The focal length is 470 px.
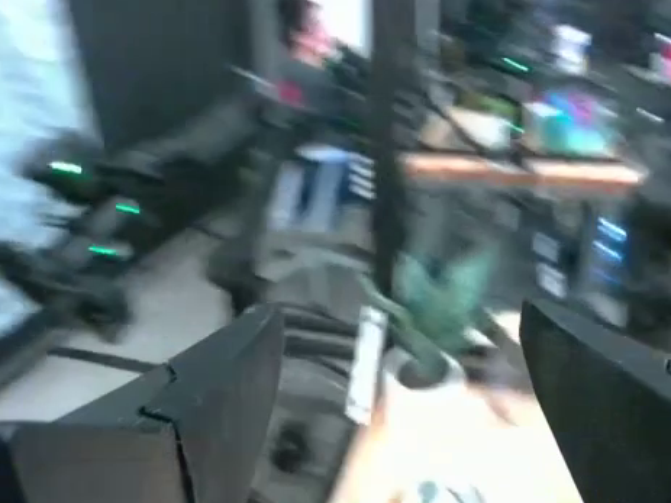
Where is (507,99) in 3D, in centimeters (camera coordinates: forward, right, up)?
(161.4, 60.7, 53.5)

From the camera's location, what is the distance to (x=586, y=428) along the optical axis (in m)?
0.08

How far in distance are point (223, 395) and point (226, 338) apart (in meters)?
0.01

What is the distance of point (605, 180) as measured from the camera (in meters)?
1.36

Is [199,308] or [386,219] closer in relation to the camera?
[386,219]

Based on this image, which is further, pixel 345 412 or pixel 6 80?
pixel 6 80

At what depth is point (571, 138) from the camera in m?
1.51

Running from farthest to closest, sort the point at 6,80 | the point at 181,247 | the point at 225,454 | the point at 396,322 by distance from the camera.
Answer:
the point at 181,247 > the point at 6,80 > the point at 396,322 > the point at 225,454

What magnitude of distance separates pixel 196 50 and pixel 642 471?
2.88 m

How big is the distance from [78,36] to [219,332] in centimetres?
233.2

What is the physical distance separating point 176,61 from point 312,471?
2.42 m

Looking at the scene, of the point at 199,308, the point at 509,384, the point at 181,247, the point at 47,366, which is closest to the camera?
the point at 509,384

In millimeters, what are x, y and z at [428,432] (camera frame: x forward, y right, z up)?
(588, 117, -228)

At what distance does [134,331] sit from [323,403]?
173.0cm

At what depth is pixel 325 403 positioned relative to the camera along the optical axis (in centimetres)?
65.1

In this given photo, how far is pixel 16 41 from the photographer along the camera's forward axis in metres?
1.78

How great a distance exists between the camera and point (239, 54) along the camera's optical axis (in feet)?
9.45

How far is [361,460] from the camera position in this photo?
22.24 inches

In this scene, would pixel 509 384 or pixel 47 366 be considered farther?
pixel 47 366

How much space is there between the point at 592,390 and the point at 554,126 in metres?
1.66

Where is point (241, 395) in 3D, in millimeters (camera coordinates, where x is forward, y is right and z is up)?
(80, -16, -24)

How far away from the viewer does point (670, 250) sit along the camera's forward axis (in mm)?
347

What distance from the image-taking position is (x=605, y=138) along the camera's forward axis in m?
1.54
